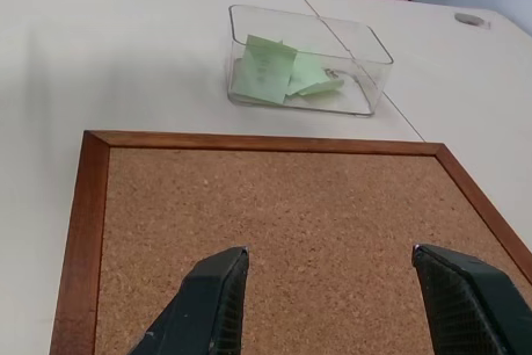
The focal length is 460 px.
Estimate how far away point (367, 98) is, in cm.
44.1
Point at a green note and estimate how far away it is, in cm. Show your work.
Location: (264, 65)
Endpoints: (256, 99), (271, 41)
Apparent span = sqrt((271 - 256)**2 + (99 - 41)**2) = 60 px
Physical span ~ 5.4 cm
Distance = focal length * physical span / apparent span = 460 * 5.4 / 60 = 41.4 cm
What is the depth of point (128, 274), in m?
0.23
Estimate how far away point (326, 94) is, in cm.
43.4
